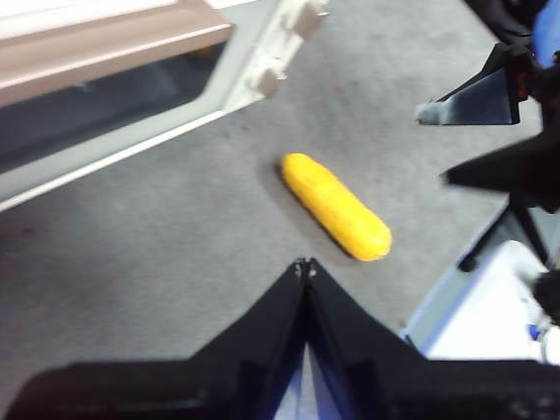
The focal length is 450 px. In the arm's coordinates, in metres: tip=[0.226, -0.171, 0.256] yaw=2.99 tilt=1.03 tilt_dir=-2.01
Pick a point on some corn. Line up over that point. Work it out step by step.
Corn: pixel (336, 204)
Spot straight below the gripper: (153, 415)
Offset right in the picture ≈ 0.131 m
Offset up in the picture ≈ 0.182 m
Picture right, in the arm's axes = (cos(yaw), sin(yaw)) = (cos(2.99), sin(2.99)) = (-0.989, 0.151)
Picture up, in the arm's axes = (-sin(yaw), cos(yaw)) = (-0.151, -0.989)
Move = offset right × picture right + offset up × picture up = 0.131 × (-0.989, 0.151) + 0.182 × (-0.151, -0.989) = (-0.157, -0.160) m
New position = tip + move = (0.226, -0.171) + (-0.157, -0.160) = (0.069, -0.331) m
Length of the move = √((-0.157)² + (-0.160)²) = 0.224 m
Lined up before moving (within 0.02 m)? 0.224 ≥ 0.02, so no
